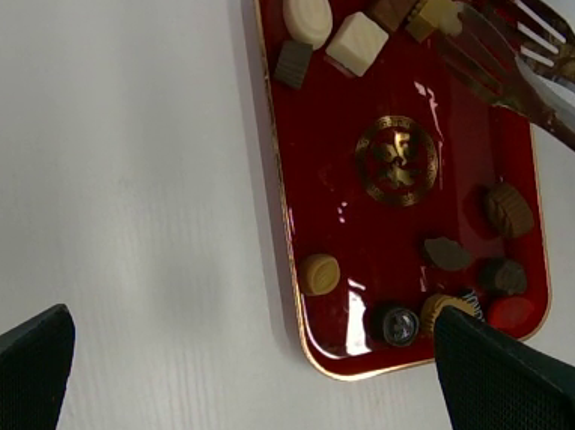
In this image, the depth of the cream square at [357, 45] is roughly 0.333 m.
The span of the cream square at [357, 45] from edge to edge is 0.027 m.
From the look of it, the red tray at [346, 212] is 0.348 m from the camera.
